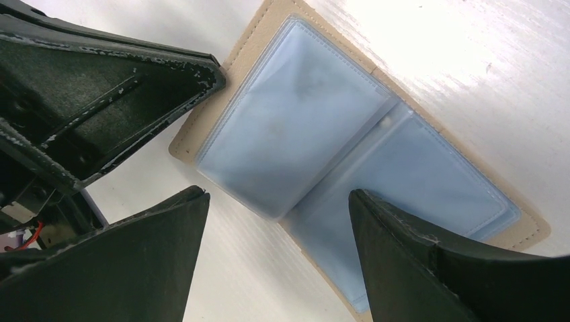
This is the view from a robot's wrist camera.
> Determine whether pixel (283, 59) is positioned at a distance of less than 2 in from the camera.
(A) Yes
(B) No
B
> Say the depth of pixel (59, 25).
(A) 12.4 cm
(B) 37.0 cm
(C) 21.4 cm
A
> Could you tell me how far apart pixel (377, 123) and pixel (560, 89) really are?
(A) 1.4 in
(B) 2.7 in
B
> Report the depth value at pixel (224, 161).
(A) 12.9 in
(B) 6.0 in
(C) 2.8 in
B
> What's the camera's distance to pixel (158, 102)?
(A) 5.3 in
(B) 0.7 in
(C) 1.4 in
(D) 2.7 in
A
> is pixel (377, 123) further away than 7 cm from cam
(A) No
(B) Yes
B
